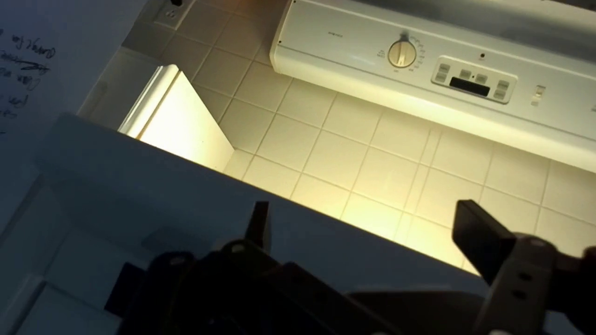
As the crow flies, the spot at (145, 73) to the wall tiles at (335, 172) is 45.1 cm.
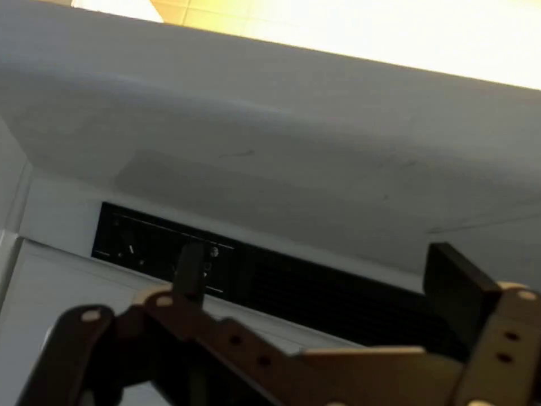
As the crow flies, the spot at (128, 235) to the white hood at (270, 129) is 19.3 cm.
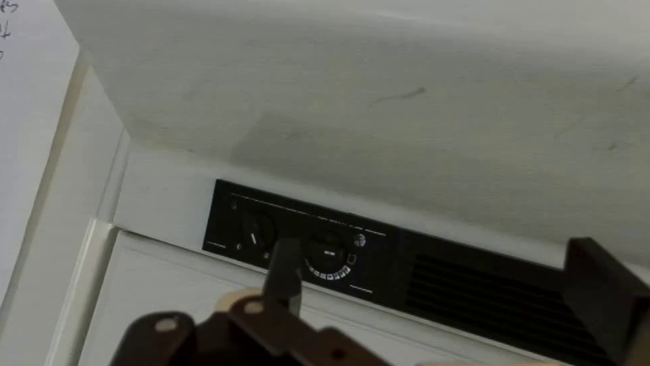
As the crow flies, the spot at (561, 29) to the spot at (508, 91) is 2.8 cm.
